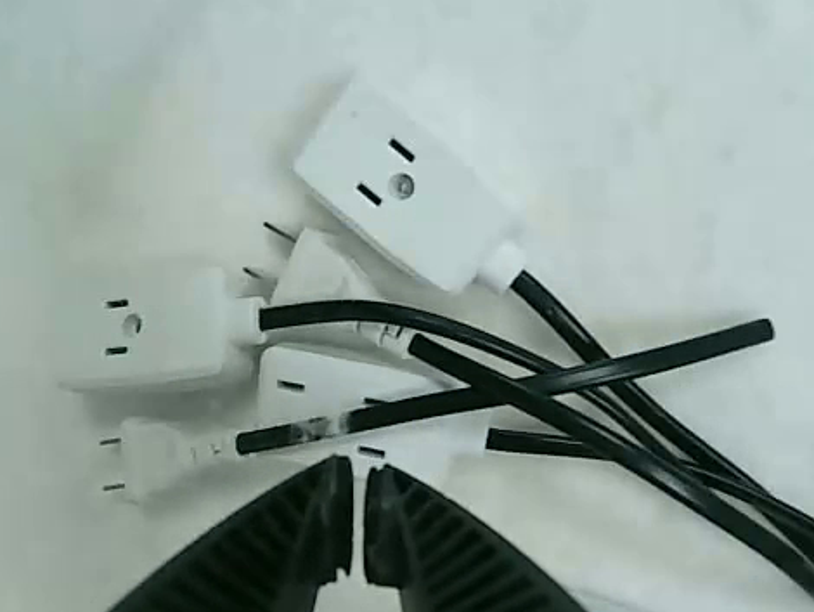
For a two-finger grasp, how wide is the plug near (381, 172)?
2.6 cm
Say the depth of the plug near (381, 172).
16.8 cm
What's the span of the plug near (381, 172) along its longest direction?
5.4 cm
